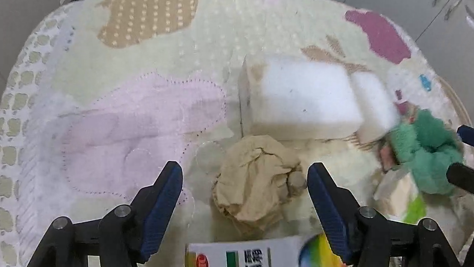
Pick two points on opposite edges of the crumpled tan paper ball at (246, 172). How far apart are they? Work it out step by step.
Real size ≈ 4.0 cm
Edges: (225, 155), (285, 204)
Size in pixels = √((285 - 225)² + (204 - 155)²) = 77 px
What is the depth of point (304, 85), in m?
0.158
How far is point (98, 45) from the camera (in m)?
0.177
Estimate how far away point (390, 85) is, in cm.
23.6
